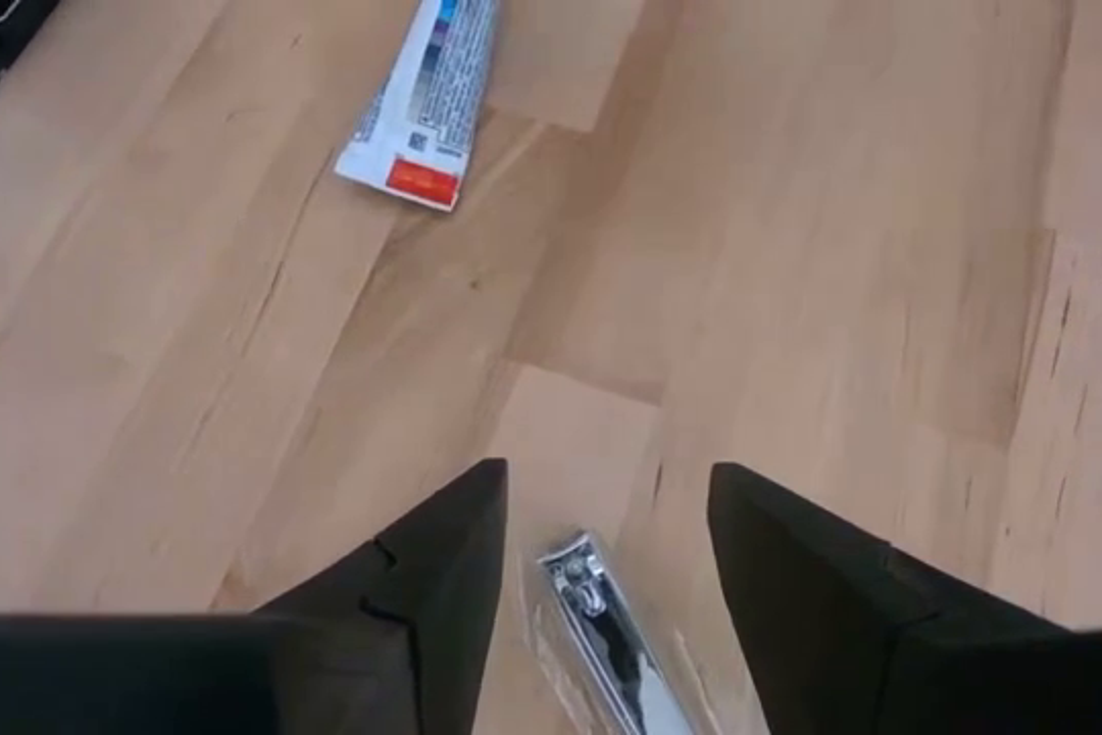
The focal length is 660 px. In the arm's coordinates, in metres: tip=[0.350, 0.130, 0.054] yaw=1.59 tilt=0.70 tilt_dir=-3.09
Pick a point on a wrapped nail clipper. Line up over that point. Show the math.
Wrapped nail clipper: at (596, 611)
Where the gripper would land: (609, 527)
Error right in the picture ≈ -0.003 m
Error up in the picture ≈ -0.020 m
Picture right, in the arm's axes = (cos(yaw), sin(yaw)) = (cos(1.59), sin(1.59)) = (-0.019, 1.000)
Picture up, in the arm's axes = (-sin(yaw), cos(yaw)) = (-1.000, -0.019)
Move = error right × picture right + error up × picture up = -0.003 × (-0.019, 1.000) + (-0.020) × (-1.000, -0.019) = (0.020, -0.003) m
Target = tip + move = (0.350, 0.130) + (0.020, -0.003) = (0.370, 0.127) m
Length of the move = √(0.020² + (-0.003)²) = 0.02022 m
Lined up before moving (within 0.02 m)? 0.02022 ≥ 0.02, so no
